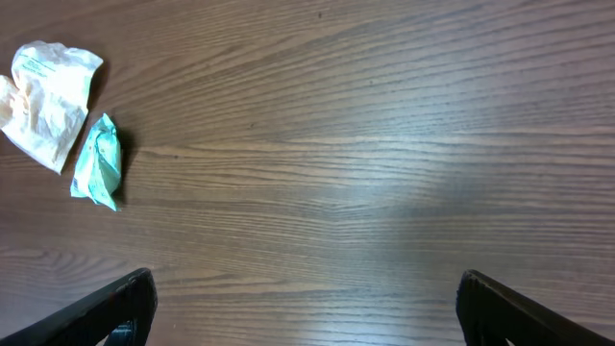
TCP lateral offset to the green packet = left by 27.9 cm
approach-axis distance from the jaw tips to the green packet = 29.9 cm
